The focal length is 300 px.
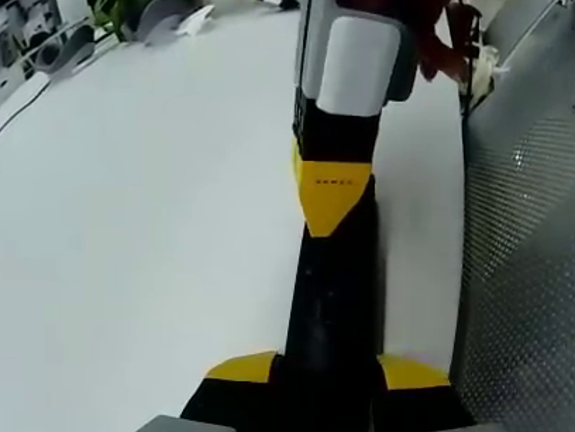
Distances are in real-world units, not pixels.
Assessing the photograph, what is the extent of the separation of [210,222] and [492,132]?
206mm

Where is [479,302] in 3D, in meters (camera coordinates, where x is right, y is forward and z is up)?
(0.098, 0.126, -0.046)

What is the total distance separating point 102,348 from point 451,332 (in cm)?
19.0

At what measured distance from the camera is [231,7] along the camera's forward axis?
0.505 m

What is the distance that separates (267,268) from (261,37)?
1.152 ft

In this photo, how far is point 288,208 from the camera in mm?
180

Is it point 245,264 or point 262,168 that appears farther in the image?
point 262,168

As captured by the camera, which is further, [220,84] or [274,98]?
[220,84]

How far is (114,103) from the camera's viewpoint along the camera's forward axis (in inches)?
12.07

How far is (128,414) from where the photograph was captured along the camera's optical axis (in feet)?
0.373

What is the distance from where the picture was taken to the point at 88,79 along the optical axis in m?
0.397

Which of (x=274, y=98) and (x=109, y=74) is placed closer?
(x=274, y=98)

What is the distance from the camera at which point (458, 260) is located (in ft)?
0.475

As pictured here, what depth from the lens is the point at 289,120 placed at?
0.765 ft

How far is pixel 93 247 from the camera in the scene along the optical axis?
7.06 inches

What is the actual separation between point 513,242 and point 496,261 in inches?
0.56

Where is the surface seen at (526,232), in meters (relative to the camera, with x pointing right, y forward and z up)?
(0.120, 0.116, -0.009)
